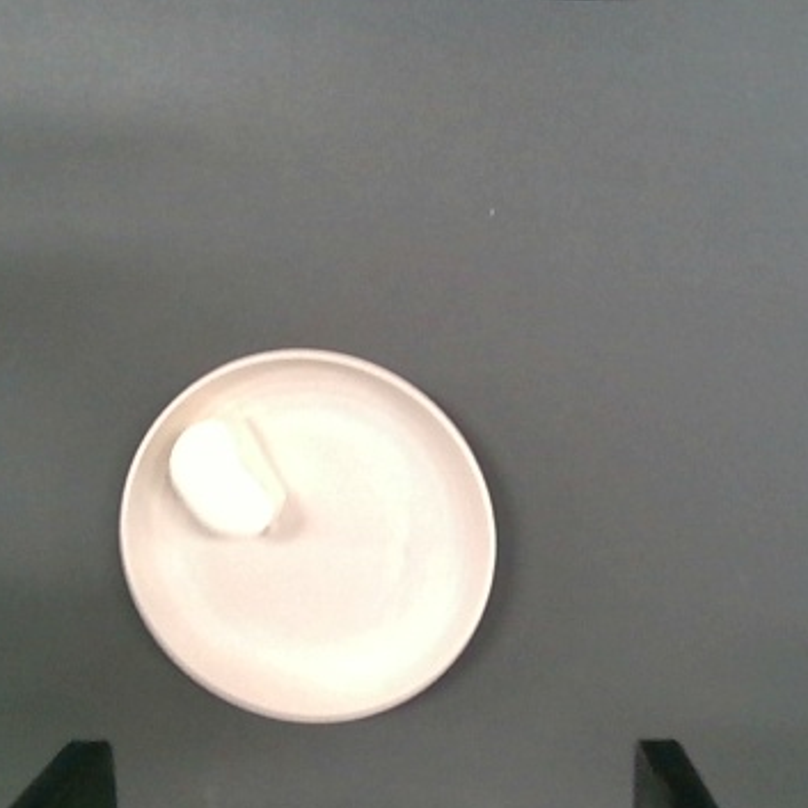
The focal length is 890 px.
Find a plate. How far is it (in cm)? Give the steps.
Location: (326, 616)
Endpoints: (120, 535), (493, 535)
Apparent size = 493 - 120 = 373 px
True size ≈ 19.7 cm
Distance = focal length · true size / apparent size = 890 · 19.7 / 373 = 47.0 cm
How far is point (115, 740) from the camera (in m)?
0.510
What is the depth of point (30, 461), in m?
0.485
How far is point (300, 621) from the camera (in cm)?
48.5
